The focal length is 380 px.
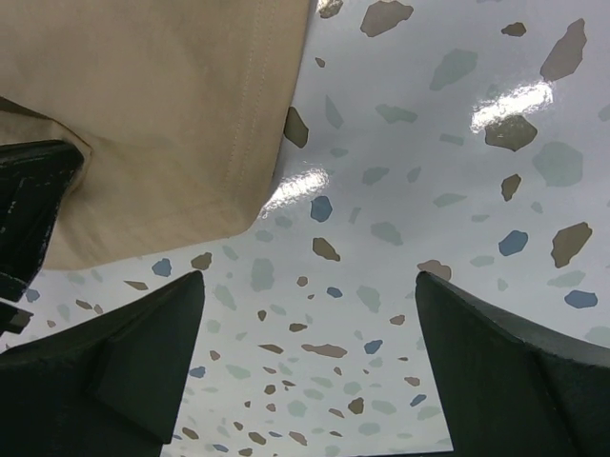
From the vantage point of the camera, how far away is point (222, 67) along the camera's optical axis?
0.570 feet

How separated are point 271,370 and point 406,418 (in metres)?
0.107

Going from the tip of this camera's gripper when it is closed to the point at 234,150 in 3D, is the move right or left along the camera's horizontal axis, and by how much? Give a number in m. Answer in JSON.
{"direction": "left", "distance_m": 0.038}

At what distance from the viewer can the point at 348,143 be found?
0.182 m

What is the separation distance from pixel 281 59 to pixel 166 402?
5.69 inches

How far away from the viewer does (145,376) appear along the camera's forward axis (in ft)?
0.317

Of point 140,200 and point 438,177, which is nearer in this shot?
point 438,177

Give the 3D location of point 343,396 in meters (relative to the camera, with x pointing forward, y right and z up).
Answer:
(0.279, 0.023, -0.121)

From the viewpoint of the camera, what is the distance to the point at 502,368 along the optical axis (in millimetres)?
82

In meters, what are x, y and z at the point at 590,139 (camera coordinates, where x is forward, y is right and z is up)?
(0.158, 0.119, 0.041)

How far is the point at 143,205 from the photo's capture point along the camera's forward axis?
8.83 inches

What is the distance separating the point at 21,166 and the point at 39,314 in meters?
0.186

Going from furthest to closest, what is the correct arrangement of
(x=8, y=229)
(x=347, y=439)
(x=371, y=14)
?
(x=347, y=439)
(x=8, y=229)
(x=371, y=14)

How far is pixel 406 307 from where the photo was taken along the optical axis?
8.83 inches

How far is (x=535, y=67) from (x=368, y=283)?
0.133 m

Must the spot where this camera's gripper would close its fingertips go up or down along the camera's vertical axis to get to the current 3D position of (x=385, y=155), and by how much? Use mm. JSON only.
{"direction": "up", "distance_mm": 56}

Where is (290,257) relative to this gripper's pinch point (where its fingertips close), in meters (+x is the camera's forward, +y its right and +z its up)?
(0.075, -0.012, 0.004)

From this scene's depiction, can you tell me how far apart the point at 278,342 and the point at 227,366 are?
57 millimetres

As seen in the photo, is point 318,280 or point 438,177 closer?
point 438,177

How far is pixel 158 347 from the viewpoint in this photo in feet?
0.343

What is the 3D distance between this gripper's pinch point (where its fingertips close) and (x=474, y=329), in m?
0.069

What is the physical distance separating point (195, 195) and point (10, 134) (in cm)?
11.4

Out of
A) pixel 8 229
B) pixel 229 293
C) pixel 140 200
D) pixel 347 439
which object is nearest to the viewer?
pixel 8 229

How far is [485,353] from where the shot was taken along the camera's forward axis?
9.0 cm

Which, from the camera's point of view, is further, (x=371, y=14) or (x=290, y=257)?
(x=290, y=257)

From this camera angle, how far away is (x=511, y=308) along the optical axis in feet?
0.686

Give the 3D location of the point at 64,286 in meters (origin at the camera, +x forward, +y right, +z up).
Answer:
(0.284, -0.190, -0.040)
